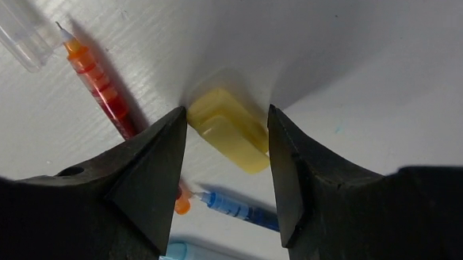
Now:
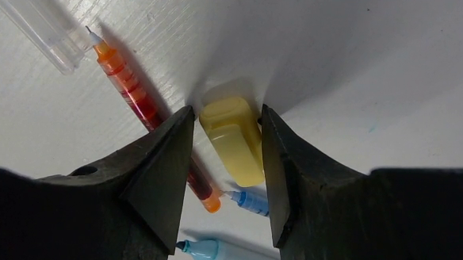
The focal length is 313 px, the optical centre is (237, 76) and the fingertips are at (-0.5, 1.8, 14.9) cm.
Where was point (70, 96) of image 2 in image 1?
[36, 95]
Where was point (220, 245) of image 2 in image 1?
[188, 248]
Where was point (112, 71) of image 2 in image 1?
[82, 69]
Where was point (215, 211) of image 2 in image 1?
[184, 213]
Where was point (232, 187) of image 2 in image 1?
[202, 188]
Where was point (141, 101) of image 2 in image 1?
[112, 100]
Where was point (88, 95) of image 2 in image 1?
[55, 94]
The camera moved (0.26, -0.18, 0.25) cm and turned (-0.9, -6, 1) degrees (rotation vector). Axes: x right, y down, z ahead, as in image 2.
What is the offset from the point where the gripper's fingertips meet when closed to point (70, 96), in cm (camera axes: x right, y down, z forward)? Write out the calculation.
Match in image 1: (36, 95)
Lens distortion: small, but the point shifts too little to triangulate reliably
Depth: about 14.5 cm
Right of the camera = (x - centre x) * depth / focal length = (70 - 237) * 14.5 / 313 = -7.7 cm
Down from the camera = (y - centre y) * depth / focal length = (96 - 76) * 14.5 / 313 = 0.9 cm
Offset = (right, down, depth) - fingertips = (-7.7, 0.9, 14.5) - (-0.5, 1.8, 14.9) = (-7.2, -0.9, -0.4) cm
Between the fingers? no
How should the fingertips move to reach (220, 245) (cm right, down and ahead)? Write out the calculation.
Match in image 1: (188, 248)
Lens distortion: small
With the camera's turn undone = (188, 248) rotated by (0.9, 6, -1) degrees = (224, 240)
Parallax in y = 240 - 245 = -5 px, too small to triangulate
Depth: about 20.5 cm
Right of the camera = (x - centre x) * depth / focal length = (220 - 237) * 20.5 / 313 = -1.1 cm
Down from the camera = (y - centre y) * depth / focal length = (245 - 76) * 20.5 / 313 = 11.1 cm
Offset = (right, down, depth) - fingertips = (-1.1, 11.1, 20.5) - (-0.5, 1.8, 14.9) = (-0.6, 9.3, 5.6) cm
Between the fingers? no
